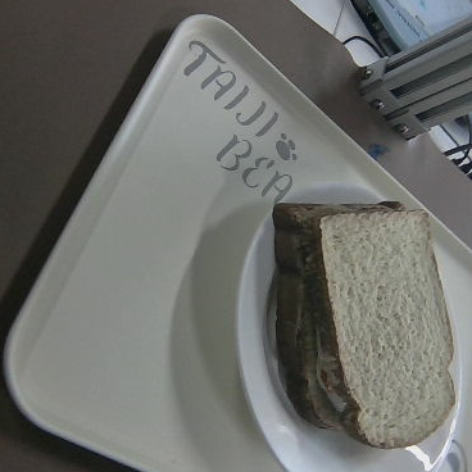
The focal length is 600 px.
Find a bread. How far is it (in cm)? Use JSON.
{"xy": [386, 332], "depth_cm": 34.5}
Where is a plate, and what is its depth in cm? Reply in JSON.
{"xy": [346, 471], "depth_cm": 36.8}
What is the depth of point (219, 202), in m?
0.367
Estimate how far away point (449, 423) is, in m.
0.411
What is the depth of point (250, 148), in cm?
39.4
